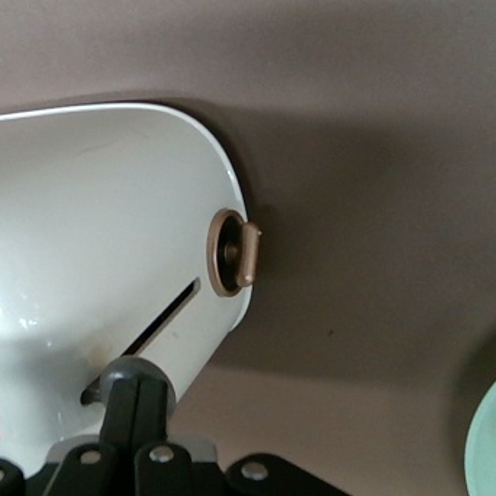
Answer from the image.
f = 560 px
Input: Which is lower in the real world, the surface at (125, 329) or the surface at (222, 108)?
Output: surface at (222, 108)
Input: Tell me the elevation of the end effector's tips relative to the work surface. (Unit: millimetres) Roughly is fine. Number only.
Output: 149
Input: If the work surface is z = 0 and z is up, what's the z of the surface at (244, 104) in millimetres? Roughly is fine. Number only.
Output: 0
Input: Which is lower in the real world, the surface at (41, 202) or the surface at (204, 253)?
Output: surface at (204, 253)
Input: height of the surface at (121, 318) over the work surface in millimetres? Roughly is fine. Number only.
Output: 125
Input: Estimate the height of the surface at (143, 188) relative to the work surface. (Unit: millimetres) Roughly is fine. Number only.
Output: 80
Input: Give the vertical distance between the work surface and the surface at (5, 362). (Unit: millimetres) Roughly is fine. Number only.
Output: 160
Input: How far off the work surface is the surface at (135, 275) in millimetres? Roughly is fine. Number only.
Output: 110
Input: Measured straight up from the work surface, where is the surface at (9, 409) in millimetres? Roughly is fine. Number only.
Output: 162
